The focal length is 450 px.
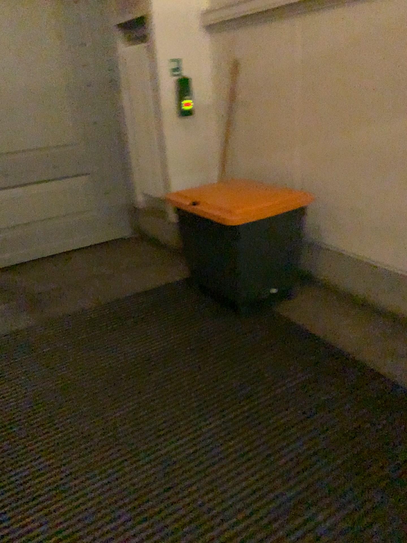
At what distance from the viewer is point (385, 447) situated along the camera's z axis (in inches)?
67.9

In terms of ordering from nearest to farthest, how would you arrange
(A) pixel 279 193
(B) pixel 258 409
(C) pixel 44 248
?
(B) pixel 258 409
(A) pixel 279 193
(C) pixel 44 248

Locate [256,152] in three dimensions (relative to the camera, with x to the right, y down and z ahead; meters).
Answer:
(0.41, -0.86, 3.40)

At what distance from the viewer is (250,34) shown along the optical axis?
10.3 ft

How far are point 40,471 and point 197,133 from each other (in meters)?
2.66

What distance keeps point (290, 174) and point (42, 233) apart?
2187 mm

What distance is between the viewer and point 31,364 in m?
2.41

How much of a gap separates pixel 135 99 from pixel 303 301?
233 cm

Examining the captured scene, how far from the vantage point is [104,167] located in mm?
4020

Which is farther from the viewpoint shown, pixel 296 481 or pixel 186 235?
pixel 186 235

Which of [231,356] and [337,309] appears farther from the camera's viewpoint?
[337,309]

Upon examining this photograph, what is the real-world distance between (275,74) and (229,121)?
2.30ft

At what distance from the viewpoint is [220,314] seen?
2787 millimetres

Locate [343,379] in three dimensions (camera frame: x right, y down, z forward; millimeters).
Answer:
(668, 541, 2117)

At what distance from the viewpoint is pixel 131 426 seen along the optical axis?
1.93m

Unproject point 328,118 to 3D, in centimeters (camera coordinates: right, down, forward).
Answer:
(76, -88, 268)

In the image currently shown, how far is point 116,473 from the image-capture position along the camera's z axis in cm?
171

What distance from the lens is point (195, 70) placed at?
338 centimetres

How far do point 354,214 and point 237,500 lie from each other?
5.89 feet

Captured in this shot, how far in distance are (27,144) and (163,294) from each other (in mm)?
1742

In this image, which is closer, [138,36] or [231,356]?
[231,356]

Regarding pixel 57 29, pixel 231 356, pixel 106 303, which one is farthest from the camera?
pixel 57 29

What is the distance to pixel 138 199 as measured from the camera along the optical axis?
4.23 metres
